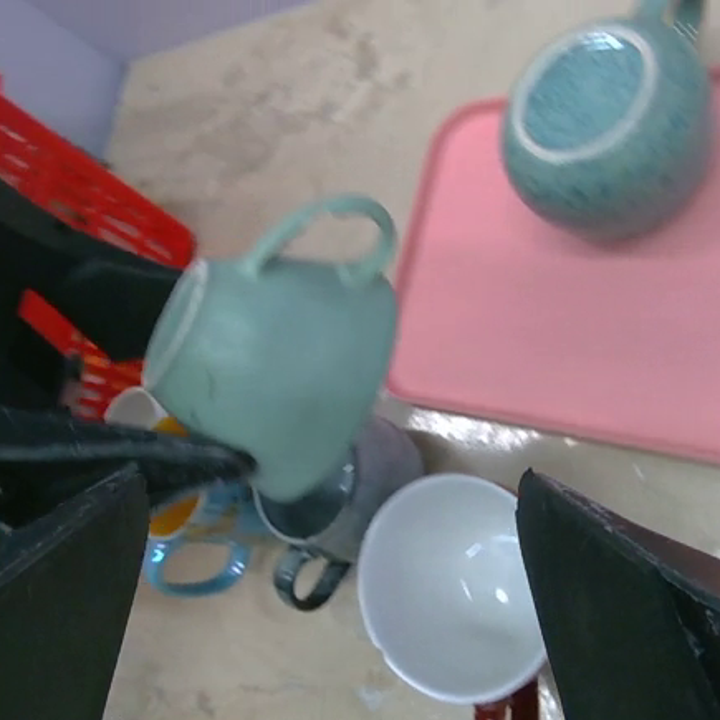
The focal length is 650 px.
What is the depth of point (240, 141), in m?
0.64
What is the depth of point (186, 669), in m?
0.54
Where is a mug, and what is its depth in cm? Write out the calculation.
Location: (608, 124)
Opposite edges: (503, 127), (710, 116)
Apparent size = √((710 − 503)² + (127 − 116)²) = 207 px
Physical size ≈ 10.0 cm
Depth = focal length × physical size ÷ apparent size = 650 × 10.0 ÷ 207 = 31.4 cm
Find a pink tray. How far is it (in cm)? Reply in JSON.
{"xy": [696, 340], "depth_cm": 35.0}
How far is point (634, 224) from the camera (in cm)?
35.4
